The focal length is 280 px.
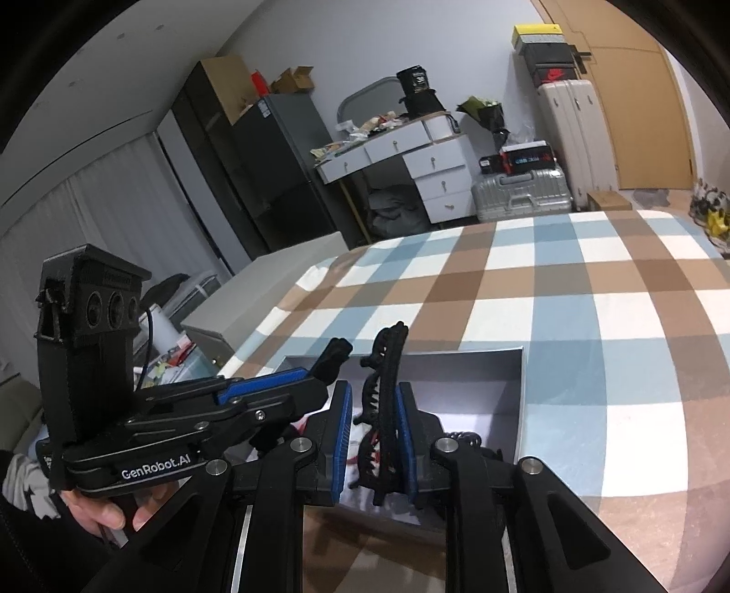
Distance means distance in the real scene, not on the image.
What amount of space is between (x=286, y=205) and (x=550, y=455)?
225.2 centimetres

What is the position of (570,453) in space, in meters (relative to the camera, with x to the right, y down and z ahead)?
(0.117, 0.081, 0.122)

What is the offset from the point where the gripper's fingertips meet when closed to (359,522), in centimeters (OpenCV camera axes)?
(-0.9, 9.3, 1.4)

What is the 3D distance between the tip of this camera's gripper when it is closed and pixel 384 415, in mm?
19

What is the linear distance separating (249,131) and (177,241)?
1.791 m

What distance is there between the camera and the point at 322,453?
0.250ft

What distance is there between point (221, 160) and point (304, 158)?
1.016 metres

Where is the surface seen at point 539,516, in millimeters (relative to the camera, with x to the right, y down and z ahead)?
(39, 47, 45)

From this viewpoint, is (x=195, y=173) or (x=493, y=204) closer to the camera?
(x=493, y=204)

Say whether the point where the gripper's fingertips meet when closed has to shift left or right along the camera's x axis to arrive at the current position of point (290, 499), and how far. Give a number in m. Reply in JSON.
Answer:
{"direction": "left", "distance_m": 0.021}

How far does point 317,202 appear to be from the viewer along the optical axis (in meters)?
1.849

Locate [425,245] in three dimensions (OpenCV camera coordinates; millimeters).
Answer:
(90, -123, 465)

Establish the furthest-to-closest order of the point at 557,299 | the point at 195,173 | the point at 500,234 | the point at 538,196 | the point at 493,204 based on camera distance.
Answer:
the point at 195,173 → the point at 493,204 → the point at 538,196 → the point at 500,234 → the point at 557,299

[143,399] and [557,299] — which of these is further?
[557,299]

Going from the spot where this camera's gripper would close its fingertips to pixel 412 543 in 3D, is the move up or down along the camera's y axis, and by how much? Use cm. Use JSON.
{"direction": "down", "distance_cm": 9.3}

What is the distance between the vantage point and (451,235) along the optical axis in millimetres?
459

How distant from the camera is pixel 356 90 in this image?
1577 mm

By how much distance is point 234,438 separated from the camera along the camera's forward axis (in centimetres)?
10.0

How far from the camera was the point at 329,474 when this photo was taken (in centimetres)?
6.9

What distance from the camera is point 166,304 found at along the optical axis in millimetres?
1618

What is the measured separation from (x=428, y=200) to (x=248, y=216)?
173.6 cm

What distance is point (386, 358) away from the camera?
0.133m

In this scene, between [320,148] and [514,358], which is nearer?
[514,358]

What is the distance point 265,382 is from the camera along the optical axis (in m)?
0.153

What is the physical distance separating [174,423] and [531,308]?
28.0 cm

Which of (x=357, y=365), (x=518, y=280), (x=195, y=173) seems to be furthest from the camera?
(x=195, y=173)

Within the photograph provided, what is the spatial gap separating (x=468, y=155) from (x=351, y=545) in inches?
67.31
